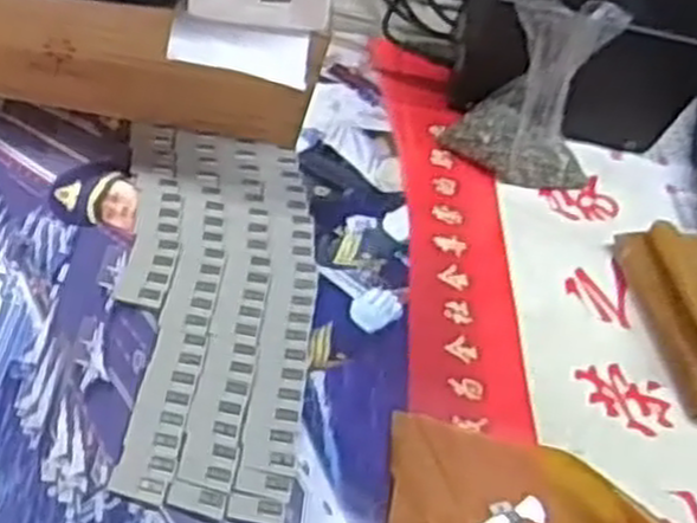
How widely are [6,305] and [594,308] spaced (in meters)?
0.37

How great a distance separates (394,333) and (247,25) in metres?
0.21

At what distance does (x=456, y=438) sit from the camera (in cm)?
52.5

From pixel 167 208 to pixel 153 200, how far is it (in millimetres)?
12

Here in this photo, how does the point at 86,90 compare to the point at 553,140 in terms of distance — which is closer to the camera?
the point at 86,90

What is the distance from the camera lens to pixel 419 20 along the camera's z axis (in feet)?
2.59

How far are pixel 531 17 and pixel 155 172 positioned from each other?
27.1 centimetres

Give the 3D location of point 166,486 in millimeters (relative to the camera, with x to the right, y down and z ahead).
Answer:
(-91, 112, 459)

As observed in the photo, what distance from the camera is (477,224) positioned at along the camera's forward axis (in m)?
0.66

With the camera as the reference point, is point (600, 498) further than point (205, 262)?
No

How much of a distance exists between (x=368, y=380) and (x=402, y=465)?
56 mm

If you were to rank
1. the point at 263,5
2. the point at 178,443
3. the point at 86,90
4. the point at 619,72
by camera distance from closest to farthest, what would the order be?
the point at 178,443 < the point at 263,5 < the point at 86,90 < the point at 619,72

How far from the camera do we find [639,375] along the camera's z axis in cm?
60.8

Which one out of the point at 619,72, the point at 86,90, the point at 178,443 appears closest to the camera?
the point at 178,443

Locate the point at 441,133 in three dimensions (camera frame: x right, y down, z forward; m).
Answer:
(0.065, -0.094, 0.701)

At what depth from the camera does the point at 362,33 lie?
0.77 metres

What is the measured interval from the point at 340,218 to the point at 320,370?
0.12 m

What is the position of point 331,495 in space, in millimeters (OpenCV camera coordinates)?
(-10, 118, 487)

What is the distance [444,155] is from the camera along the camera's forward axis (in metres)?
0.69

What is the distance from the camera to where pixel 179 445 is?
0.48 meters

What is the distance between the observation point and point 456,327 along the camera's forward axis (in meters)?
0.59

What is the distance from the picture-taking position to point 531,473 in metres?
0.52

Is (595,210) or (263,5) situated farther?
(595,210)
